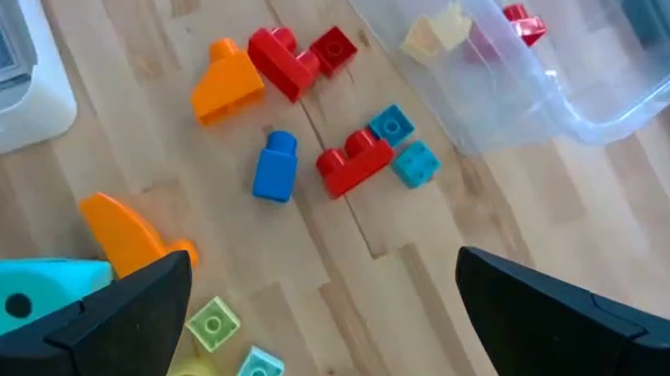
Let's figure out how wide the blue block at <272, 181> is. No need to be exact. 32 millimeters
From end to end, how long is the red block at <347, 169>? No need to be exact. 62 millimeters
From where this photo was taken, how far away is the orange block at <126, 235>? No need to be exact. 303 millimeters
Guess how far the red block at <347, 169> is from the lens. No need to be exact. 323 millimeters
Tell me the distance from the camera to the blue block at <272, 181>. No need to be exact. 317 millimeters
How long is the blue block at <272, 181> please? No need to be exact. 61 millimeters
